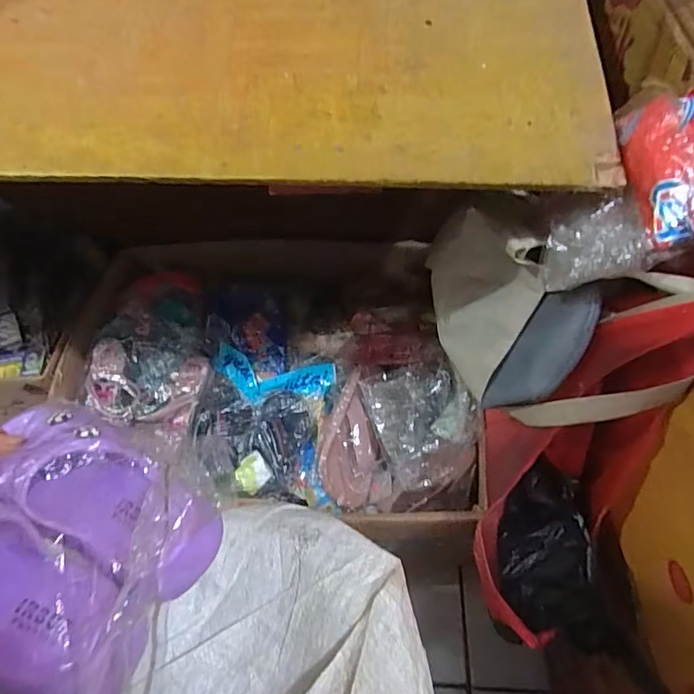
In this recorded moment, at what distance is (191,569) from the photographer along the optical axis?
302mm

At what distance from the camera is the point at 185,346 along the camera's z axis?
782 millimetres

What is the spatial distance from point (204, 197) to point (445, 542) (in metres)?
0.710

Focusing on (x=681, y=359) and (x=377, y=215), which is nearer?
(x=681, y=359)

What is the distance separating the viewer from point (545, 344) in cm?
47.0

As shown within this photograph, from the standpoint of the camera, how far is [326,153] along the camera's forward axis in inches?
16.35

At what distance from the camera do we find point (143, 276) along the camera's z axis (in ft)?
2.784

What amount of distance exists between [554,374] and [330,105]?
1.014 ft

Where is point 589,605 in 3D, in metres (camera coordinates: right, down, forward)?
(0.214, 0.229, 0.445)

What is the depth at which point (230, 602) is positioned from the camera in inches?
17.43

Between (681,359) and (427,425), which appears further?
(427,425)

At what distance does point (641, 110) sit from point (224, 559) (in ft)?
1.715

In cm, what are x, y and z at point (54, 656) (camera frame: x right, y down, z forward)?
(-15.1, 15.9, 24.9)

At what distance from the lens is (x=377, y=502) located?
69.9 centimetres

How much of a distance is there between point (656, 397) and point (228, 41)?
0.501 m

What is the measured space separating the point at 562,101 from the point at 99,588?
0.504 metres

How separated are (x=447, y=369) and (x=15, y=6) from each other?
66.1 cm

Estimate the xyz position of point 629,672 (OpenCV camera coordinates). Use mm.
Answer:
(281, 324, 498)

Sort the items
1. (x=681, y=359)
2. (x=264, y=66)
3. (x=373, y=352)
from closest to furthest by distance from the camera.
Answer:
(x=681, y=359)
(x=264, y=66)
(x=373, y=352)

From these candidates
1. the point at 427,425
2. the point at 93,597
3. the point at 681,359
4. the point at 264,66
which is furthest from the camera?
the point at 427,425

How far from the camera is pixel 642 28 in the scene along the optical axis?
49.5 cm

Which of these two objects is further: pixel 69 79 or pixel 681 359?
pixel 69 79

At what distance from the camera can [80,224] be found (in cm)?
83.8
